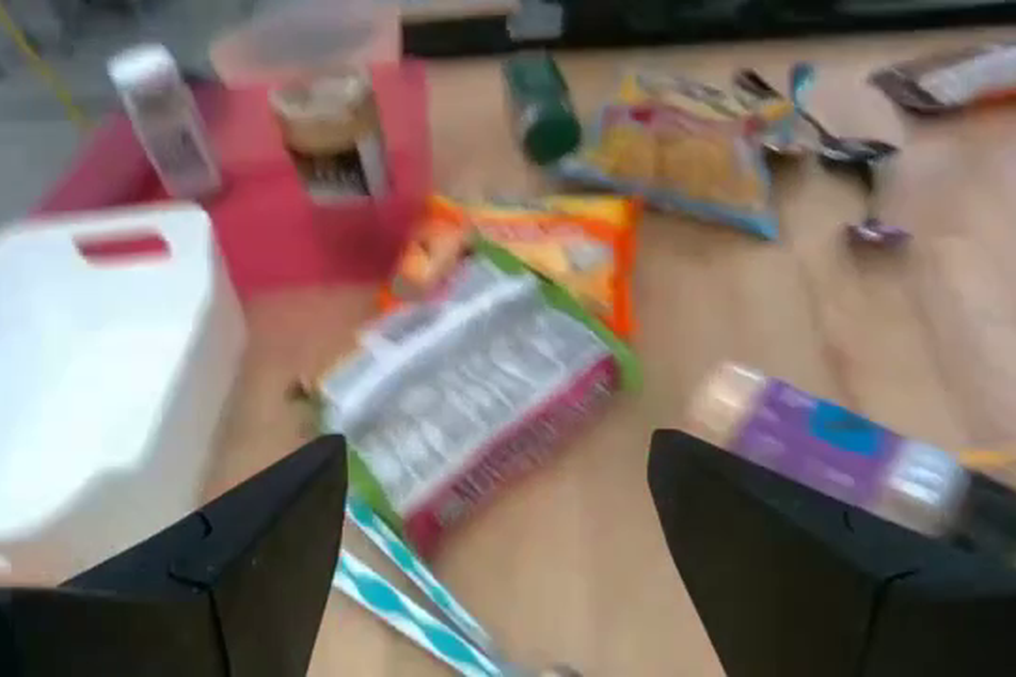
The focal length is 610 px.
Q1. How wide does the silver snack packet measure (inches)?
A1. 4.7 inches

Q2. Which one is less deep in the scene, the white container or the silver snack packet?
A2. the silver snack packet

Q3. What distance separates the orange snack bag from the camera (inches)?
A3. 13.2 inches

